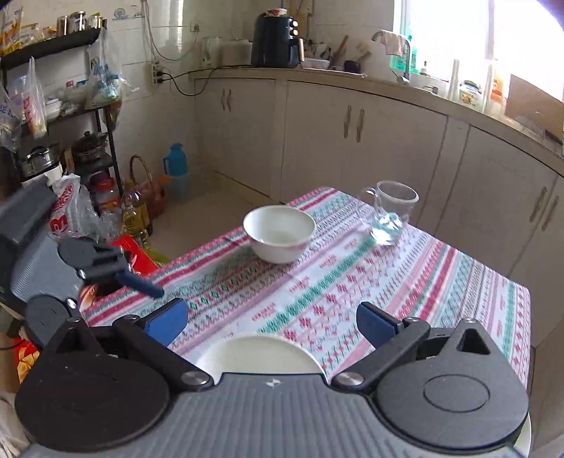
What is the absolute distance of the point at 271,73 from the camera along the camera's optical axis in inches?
42.66

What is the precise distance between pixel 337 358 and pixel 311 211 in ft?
1.069

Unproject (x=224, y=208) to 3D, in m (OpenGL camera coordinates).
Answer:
(-0.316, 0.216, -1.613)

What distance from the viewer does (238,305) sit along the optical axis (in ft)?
1.112

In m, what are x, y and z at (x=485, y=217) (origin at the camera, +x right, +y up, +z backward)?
(0.768, 0.093, -0.728)

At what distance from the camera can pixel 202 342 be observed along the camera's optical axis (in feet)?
0.946

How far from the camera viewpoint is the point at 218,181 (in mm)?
1772

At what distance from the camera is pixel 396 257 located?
429 millimetres

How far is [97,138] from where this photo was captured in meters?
1.114

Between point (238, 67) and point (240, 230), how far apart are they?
1234mm

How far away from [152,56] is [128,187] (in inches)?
34.79

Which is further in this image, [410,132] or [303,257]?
[410,132]

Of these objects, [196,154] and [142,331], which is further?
[196,154]

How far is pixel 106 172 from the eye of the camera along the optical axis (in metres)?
1.296

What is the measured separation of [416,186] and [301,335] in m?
0.854

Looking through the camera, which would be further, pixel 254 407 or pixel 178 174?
pixel 178 174

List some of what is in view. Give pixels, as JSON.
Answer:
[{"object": "cluttered shelf", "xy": [53, 106]}]

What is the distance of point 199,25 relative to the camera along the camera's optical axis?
50.19 inches
